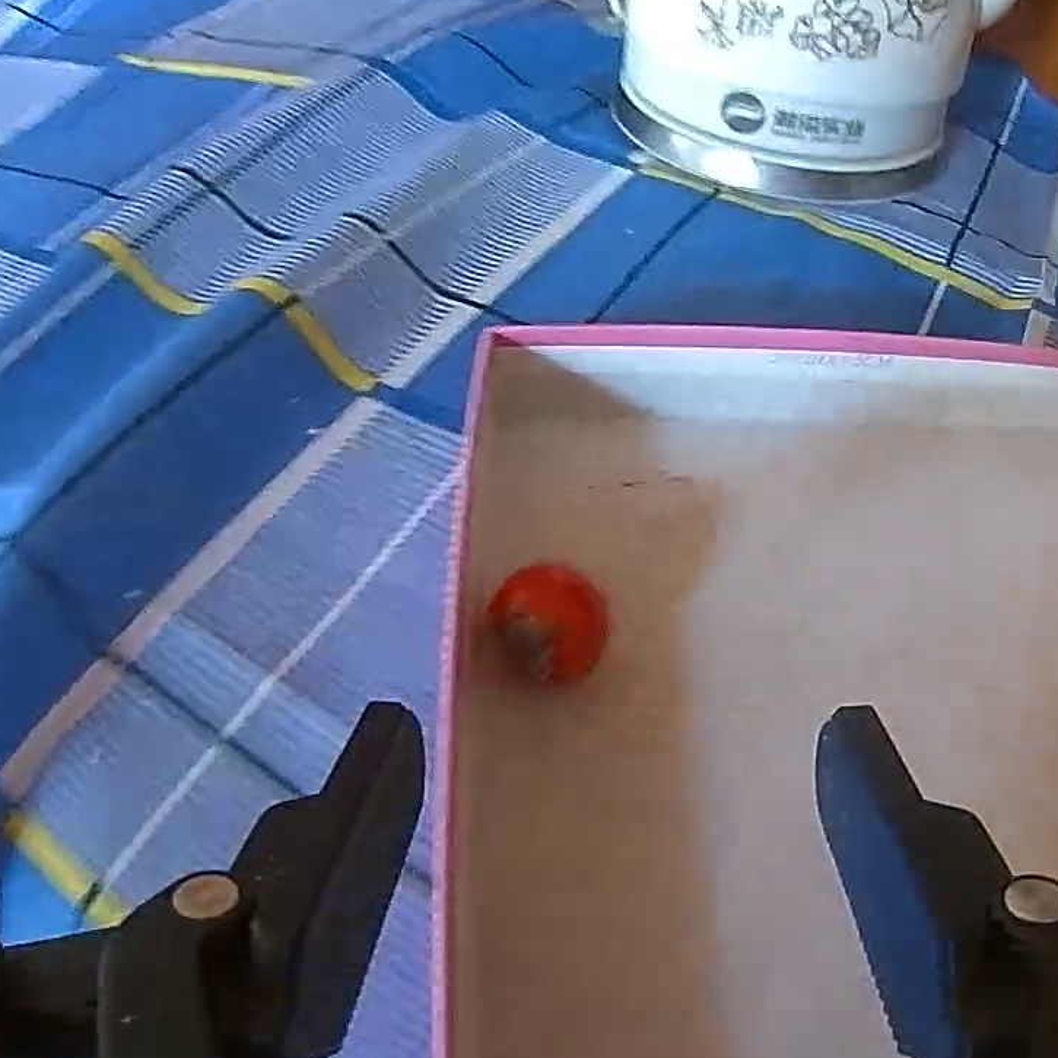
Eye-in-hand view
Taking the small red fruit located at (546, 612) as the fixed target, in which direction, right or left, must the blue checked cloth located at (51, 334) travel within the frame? right
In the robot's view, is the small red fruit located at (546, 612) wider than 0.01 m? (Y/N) Y
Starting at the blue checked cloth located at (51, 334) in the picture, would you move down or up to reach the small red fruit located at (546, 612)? down
